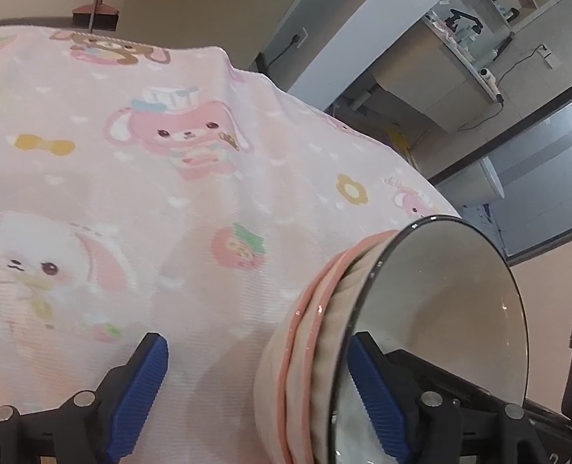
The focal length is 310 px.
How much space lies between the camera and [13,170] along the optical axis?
0.102 metres

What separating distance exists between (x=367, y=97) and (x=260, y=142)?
1.875 meters

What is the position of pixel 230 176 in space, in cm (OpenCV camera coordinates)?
(-3.1, -3.2, 17.0)

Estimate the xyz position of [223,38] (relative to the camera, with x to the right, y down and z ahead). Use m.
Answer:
(-0.196, -0.672, 0.890)

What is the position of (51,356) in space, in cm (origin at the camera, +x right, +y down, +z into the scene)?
(-8.8, 4.6, 8.4)

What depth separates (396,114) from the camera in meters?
2.075

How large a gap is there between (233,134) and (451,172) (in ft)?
6.885

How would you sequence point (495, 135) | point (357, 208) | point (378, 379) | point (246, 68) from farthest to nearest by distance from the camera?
point (495, 135), point (246, 68), point (357, 208), point (378, 379)

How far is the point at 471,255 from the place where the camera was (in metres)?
0.109

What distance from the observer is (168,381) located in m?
0.106

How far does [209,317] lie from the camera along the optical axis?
0.130 m

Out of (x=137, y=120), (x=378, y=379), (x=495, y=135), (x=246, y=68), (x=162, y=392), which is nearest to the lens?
(x=378, y=379)

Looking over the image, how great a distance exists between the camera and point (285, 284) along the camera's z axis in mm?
161

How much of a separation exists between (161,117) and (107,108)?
0.033 m

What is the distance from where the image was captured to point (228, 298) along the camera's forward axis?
0.139m

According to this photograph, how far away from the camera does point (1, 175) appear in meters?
0.097

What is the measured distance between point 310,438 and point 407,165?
1.001 ft

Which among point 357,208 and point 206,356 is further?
point 357,208

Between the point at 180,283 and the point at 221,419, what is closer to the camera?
the point at 221,419

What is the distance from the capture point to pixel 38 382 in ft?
0.251

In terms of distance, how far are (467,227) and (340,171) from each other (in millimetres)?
142

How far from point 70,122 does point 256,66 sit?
5.425 ft

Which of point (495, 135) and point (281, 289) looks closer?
point (281, 289)
